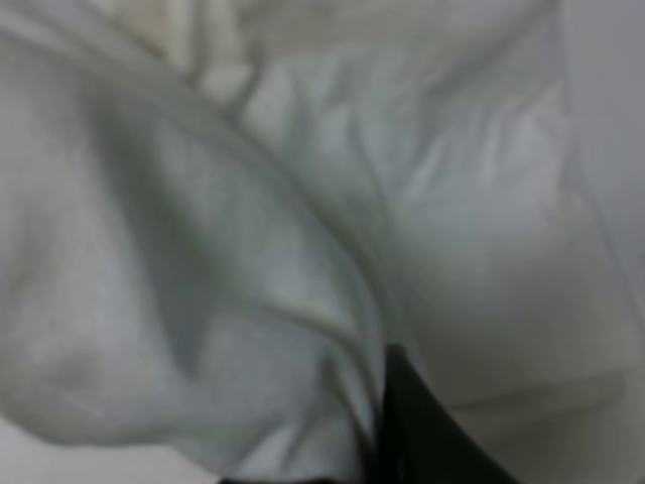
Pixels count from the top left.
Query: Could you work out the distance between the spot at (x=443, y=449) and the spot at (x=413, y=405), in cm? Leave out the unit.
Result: 1.3
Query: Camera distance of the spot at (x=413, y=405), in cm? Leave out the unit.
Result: 9.7
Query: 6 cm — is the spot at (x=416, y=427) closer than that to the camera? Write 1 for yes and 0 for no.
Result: 0
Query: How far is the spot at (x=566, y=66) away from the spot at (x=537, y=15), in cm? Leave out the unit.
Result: 2.8
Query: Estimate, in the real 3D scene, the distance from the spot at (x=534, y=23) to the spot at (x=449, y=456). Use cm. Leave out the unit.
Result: 26.9
